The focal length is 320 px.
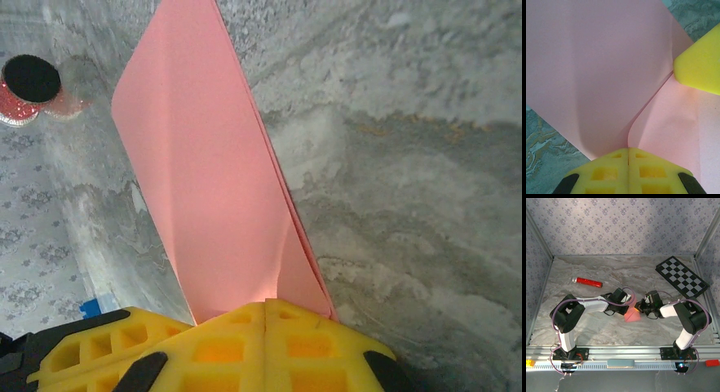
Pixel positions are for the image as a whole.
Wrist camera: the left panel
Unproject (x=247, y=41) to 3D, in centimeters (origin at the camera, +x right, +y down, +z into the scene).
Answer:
(-0.3, -3.6, 7.4)

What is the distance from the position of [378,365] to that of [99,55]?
0.185m

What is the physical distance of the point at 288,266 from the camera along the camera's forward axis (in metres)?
0.084

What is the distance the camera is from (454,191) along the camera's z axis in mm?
47

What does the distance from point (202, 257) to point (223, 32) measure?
8.0 centimetres

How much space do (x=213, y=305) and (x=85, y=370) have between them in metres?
0.052

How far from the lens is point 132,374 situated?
2.23 inches

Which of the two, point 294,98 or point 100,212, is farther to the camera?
point 100,212

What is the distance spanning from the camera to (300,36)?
0.204 ft

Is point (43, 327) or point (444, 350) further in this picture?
point (43, 327)

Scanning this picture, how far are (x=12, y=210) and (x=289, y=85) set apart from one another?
0.705 m

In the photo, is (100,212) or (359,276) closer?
(359,276)

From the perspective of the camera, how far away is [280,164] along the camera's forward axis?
77mm

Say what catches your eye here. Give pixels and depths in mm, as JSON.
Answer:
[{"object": "paper", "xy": [212, 180], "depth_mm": 102}, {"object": "red cylinder", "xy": [29, 89], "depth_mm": 251}]

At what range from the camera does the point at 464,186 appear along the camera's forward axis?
0.152 feet

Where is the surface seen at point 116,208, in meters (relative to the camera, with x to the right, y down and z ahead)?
(-0.104, 0.009, 0.227)

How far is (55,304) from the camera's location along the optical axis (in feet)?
2.002

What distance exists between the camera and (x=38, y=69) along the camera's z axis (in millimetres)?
254
